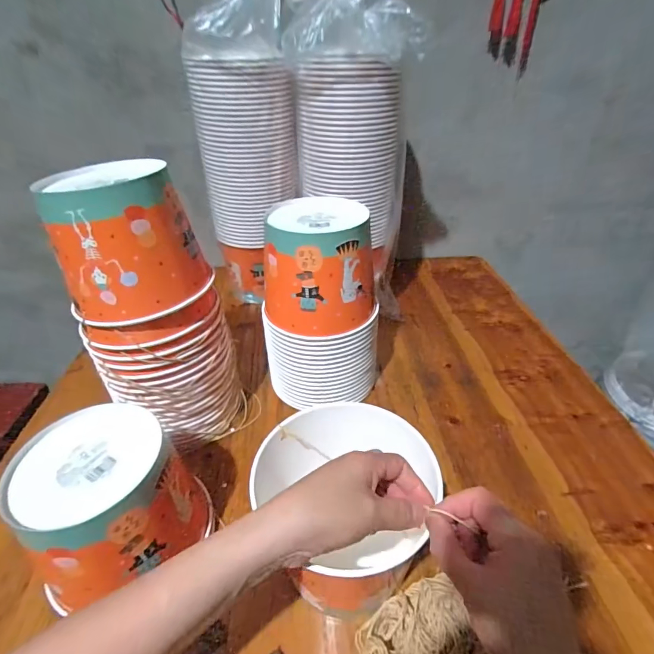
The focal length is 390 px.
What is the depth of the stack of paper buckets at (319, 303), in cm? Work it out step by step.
Edges: (309, 196), (329, 403)
Actual span ≈ 29.6 cm
Span in pixels = √((329 - 309)² + (403 - 196)²) = 208 px
Depth = focal length · actual span / span in pixels = 390 · 29.6 / 208 = 55.5 cm
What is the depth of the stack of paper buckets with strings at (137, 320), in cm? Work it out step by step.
Edges: (99, 164), (193, 443)
Actual span ≈ 35.4 cm
Span in pixels = √((193 - 99)² + (443 - 164)²) = 294 px
Depth = focal length · actual span / span in pixels = 390 · 35.4 / 294 = 47.0 cm
